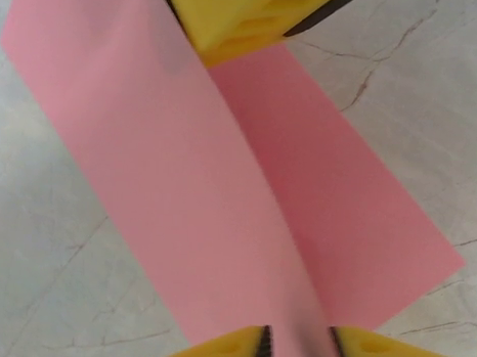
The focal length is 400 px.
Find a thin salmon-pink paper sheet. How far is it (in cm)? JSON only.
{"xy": [257, 213], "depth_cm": 14.2}
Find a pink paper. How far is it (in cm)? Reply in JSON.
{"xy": [100, 50], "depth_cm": 16.4}
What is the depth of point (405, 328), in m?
0.127
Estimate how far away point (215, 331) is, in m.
0.144
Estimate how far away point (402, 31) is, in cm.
13.2
